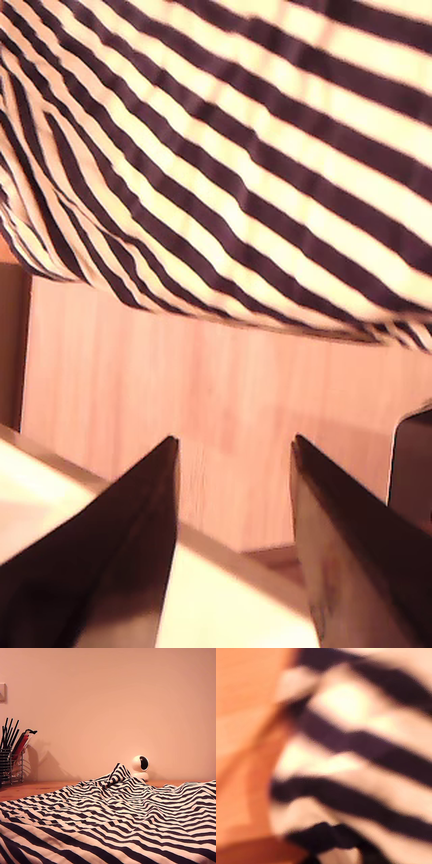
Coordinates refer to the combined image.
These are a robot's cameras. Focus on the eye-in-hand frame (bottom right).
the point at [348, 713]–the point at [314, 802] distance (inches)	1.2
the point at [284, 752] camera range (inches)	4.7
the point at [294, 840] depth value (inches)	4.7
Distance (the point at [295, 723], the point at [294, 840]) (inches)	1.5
